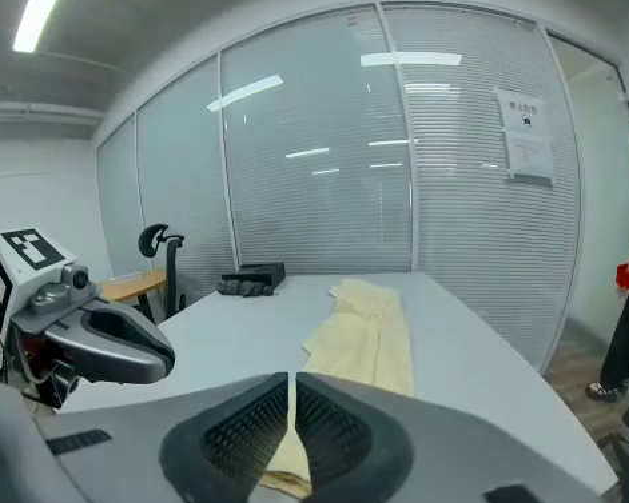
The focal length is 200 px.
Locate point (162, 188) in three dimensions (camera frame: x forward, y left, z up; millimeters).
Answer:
(1325, 1183, 521)

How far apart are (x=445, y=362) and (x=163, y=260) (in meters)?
1.906

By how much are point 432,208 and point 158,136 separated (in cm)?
197.4

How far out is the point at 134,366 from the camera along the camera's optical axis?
100 mm

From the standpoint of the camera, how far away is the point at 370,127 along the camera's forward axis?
933mm

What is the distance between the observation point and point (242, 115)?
1.074m

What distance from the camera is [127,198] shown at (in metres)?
1.465

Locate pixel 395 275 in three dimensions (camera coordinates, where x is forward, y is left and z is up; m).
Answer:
(0.914, -0.381, -0.108)

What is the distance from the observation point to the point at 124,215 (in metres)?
1.513

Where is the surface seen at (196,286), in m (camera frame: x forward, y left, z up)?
(1.400, 0.909, -0.260)

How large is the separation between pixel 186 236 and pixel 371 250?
128.7 centimetres

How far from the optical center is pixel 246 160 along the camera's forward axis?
1.122 meters

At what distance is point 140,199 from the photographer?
1413 mm

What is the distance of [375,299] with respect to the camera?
58.6 centimetres

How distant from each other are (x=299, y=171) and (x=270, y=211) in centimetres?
27.9

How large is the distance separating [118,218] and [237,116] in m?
1.678

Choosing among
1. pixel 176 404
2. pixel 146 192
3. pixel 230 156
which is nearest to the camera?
pixel 176 404

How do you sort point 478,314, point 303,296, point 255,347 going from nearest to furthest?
point 255,347
point 303,296
point 478,314

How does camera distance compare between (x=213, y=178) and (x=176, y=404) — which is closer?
(x=176, y=404)

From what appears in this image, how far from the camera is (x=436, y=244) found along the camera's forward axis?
95.2cm

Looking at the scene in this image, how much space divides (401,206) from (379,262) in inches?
11.90

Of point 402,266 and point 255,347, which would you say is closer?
point 255,347

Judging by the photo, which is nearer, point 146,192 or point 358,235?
point 358,235
